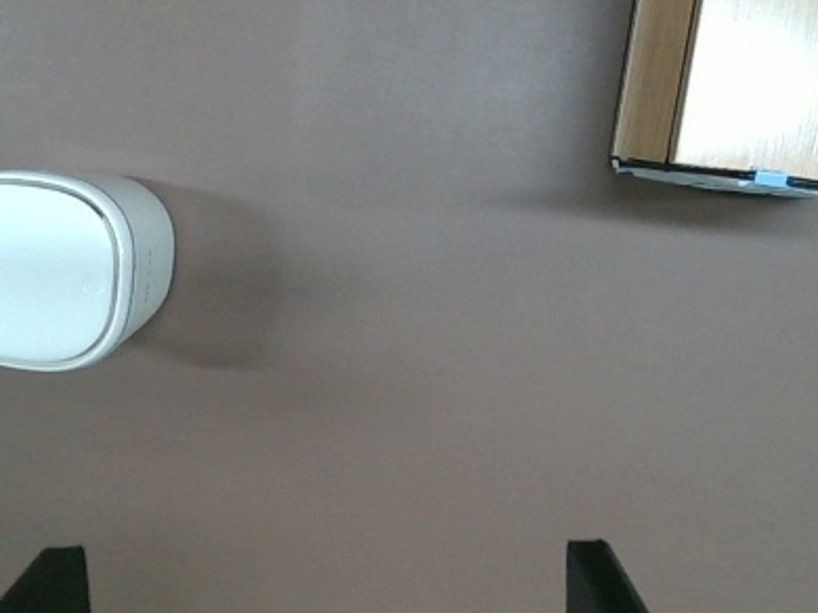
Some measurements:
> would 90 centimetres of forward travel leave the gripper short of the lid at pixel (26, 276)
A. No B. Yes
A.
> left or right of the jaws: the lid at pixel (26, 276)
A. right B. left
B.
